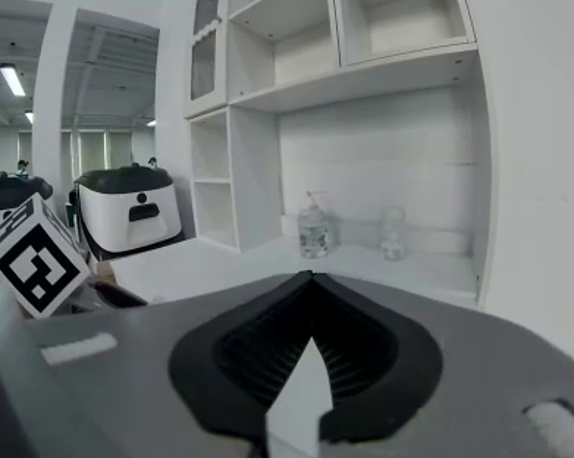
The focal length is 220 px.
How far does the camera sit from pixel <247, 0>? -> 54.2 cm.
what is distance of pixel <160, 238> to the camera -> Pixel <160, 238> sits about 115.2 cm away.
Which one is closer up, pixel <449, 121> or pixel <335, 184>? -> pixel <449, 121>
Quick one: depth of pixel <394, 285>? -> That's 49.0 cm.
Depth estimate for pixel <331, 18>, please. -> The depth is 34.6 cm.
